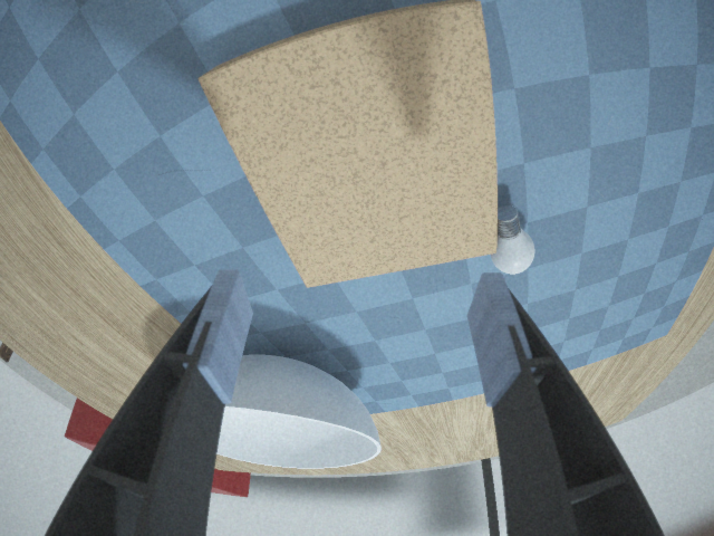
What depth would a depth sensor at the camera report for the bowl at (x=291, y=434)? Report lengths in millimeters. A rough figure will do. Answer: 328 mm
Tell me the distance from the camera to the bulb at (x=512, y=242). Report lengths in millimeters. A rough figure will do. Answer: 153 mm
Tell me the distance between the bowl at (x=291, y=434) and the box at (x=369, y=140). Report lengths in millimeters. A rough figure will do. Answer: 315 mm
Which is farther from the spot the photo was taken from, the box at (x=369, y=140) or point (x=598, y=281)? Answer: Point (x=598, y=281)
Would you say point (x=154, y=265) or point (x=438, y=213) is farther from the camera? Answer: Point (x=154, y=265)
